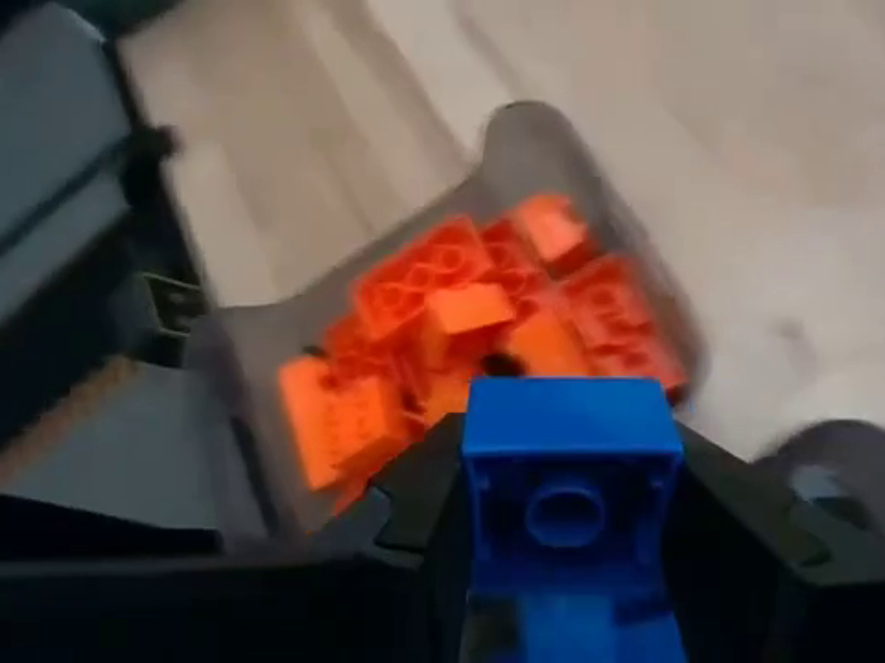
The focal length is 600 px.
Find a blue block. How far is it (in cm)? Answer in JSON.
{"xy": [572, 442], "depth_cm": 8.1}
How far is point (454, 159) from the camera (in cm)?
33.8
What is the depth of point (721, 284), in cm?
27.1
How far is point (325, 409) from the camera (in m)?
0.269
